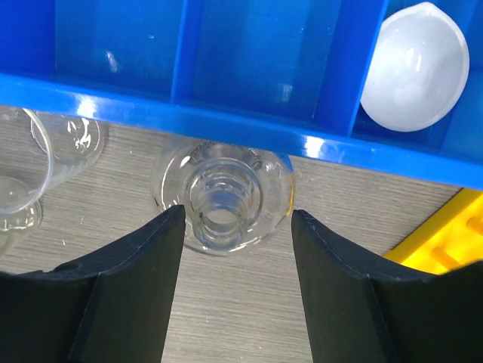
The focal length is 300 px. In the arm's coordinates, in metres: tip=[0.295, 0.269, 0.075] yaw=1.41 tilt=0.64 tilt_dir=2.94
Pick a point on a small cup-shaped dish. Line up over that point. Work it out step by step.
Small cup-shaped dish: at (419, 64)
Going straight down, the gripper lands at: (237, 216)
Gap right in the picture ≈ 0.103 m
Gap up in the picture ≈ 0.078 m
Picture right, in the arm's axes = (cos(yaw), sin(yaw)) = (cos(1.41), sin(1.41)) = (0.160, 0.987)
Picture up, in the arm's axes = (-sin(yaw), cos(yaw)) = (-0.987, 0.160)
Move = gap right · picture right + gap up · picture up = 0.103 · (0.160, 0.987) + 0.078 · (-0.987, 0.160) = (-0.061, 0.114) m
Target = tip + move = (0.295, 0.269) + (-0.061, 0.114) = (0.234, 0.383) m
Length of the move = √((-0.061)² + 0.114²) = 0.129 m
Lined up to begin with (within 0.02 m)? 0.129 ≥ 0.02, so no
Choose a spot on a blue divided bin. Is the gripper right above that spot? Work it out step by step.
Blue divided bin: at (257, 73)
Going straight down, the gripper lands at: (237, 216)
Gap right in the picture ≈ 0.012 m
Gap up in the picture ≈ 0.074 m
Picture right, in the arm's axes = (cos(yaw), sin(yaw)) = (cos(1.41), sin(1.41)) = (0.160, 0.987)
Picture up, in the arm's axes = (-sin(yaw), cos(yaw)) = (-0.987, 0.160)
Move = gap right · picture right + gap up · picture up = 0.012 · (0.160, 0.987) + 0.074 · (-0.987, 0.160) = (-0.071, 0.024) m
Target = tip + move = (0.295, 0.269) + (-0.071, 0.024) = (0.224, 0.293) m
Length of the move = √((-0.071)² + 0.024²) = 0.075 m
Lined up (within 0.02 m)? 0.075 ≥ 0.02, so no
